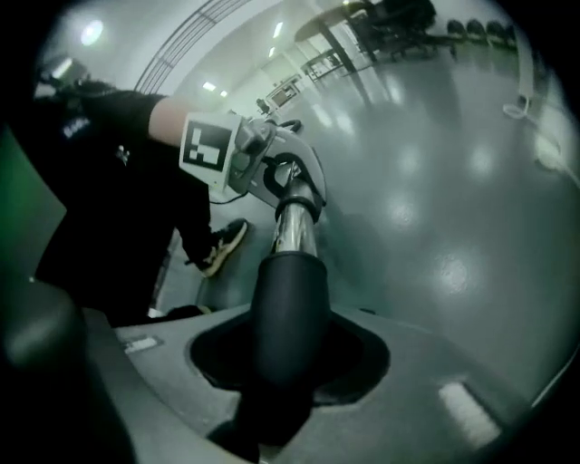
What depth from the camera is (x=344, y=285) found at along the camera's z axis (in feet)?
0.739

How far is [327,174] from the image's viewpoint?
1.265ft

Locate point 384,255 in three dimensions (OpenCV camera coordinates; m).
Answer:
(0.162, 0.040, 0.207)

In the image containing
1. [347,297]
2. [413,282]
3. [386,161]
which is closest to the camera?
[413,282]

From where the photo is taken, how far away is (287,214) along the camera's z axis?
0.418ft

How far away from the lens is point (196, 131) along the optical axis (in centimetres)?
12.2

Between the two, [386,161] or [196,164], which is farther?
[386,161]

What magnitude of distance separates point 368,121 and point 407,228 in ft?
1.508

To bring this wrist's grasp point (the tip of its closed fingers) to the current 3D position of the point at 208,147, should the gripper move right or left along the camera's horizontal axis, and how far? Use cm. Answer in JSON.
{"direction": "left", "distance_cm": 9.2}

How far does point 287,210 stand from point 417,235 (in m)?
0.228

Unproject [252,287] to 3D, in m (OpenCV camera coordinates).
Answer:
(-0.111, 0.160, 0.369)

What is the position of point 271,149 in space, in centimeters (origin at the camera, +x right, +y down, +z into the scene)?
(-2.6, -10.9, 16.5)

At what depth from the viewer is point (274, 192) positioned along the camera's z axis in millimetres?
205

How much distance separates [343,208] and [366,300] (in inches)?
7.73

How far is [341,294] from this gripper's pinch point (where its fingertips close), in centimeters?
16.1

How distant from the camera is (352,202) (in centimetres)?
29.3

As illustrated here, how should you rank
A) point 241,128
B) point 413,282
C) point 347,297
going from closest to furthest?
point 241,128 < point 413,282 < point 347,297

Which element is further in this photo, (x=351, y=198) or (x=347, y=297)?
(x=351, y=198)

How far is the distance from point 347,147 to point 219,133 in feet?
1.359

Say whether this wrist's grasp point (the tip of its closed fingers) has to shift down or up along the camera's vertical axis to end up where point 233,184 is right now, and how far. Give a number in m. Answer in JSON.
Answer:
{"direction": "up", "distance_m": 0.126}

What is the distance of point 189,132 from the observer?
12.3cm

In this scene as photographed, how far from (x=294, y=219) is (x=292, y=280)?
5.8 centimetres

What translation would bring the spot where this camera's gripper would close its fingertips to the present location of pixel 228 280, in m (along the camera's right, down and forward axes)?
(-0.217, 0.122, 0.346)

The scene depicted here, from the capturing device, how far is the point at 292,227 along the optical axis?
0.111 meters

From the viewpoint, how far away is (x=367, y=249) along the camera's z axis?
0.229 metres

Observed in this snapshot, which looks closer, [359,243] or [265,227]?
[359,243]

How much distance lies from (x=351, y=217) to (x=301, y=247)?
0.733 feet
